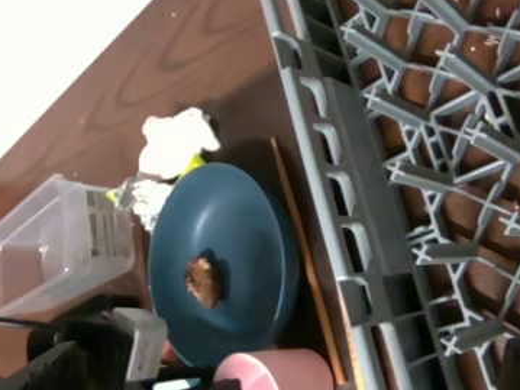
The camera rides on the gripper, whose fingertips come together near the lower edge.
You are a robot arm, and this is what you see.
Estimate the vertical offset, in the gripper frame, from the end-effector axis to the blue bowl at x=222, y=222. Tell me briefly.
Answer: You'd move 15.7cm down.
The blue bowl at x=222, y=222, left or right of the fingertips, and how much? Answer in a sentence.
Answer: To be in line with the blue bowl, the fingertips should slide 8.4cm left.
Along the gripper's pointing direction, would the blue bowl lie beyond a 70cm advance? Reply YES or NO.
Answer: NO.
